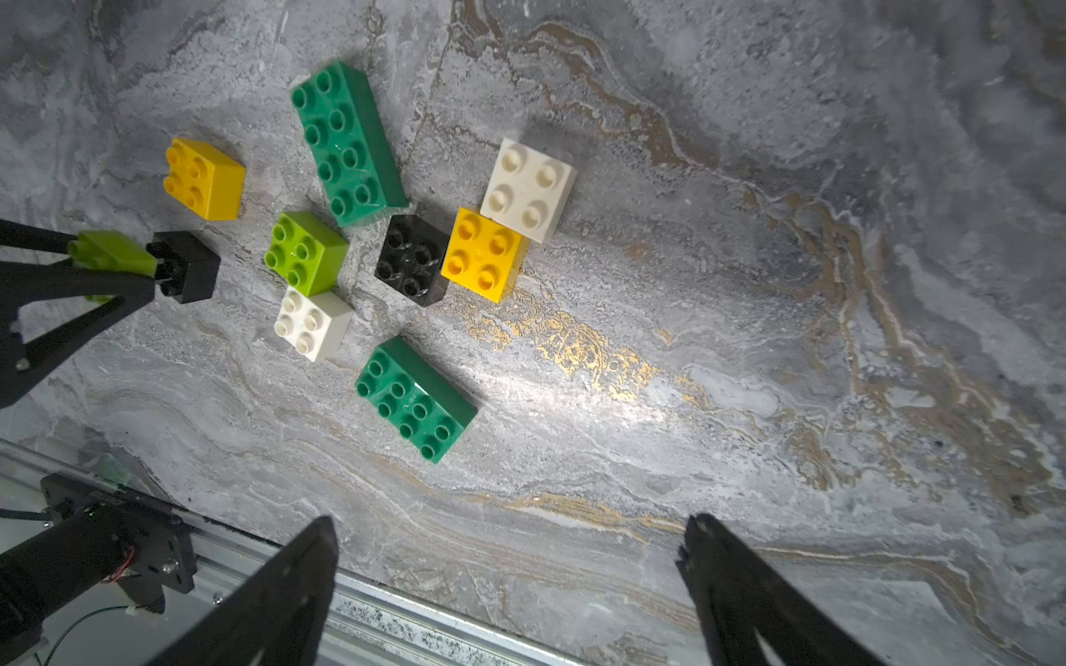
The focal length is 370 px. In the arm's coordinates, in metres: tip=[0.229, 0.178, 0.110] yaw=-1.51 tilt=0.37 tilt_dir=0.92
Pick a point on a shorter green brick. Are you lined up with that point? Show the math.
Shorter green brick: pixel (412, 396)
Going straight down, the gripper lands at: (575, 384)
Error right in the image ≈ -0.086 m
Error up in the image ≈ -0.011 m
Image right, in the arm's axes = (cos(yaw), sin(yaw)) = (cos(-1.51), sin(-1.51)) = (0.061, -0.998)
Image up, in the arm's axes = (-sin(yaw), cos(yaw)) = (0.998, 0.061)
Move = error right × image right + error up × image up = -0.086 × (0.061, -0.998) + (-0.011) × (0.998, 0.061) = (-0.016, 0.085) m
New position = tip + move = (0.229, 0.178) + (-0.016, 0.085) = (0.213, 0.263) m
Length of the move = √((-0.016)² + 0.085²) = 0.086 m
Lined up (within 0.02 m)? 0.086 ≥ 0.02, so no
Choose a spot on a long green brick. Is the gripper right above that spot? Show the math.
Long green brick: pixel (335, 105)
Going straight down, the gripper lands at: (575, 384)
Error right in the image ≈ -0.117 m
Error up in the image ≈ 0.125 m
Image right, in the arm's axes = (cos(yaw), sin(yaw)) = (cos(-1.51), sin(-1.51)) = (0.061, -0.998)
Image up, in the arm's axes = (-sin(yaw), cos(yaw)) = (0.998, 0.061)
Move = error right × image right + error up × image up = -0.117 × (0.061, -0.998) + 0.125 × (0.998, 0.061) = (0.118, 0.124) m
New position = tip + move = (0.229, 0.178) + (0.118, 0.124) = (0.347, 0.302) m
Length of the move = √(0.118² + 0.124²) = 0.171 m
Lined up (within 0.02 m)? 0.171 ≥ 0.02, so no
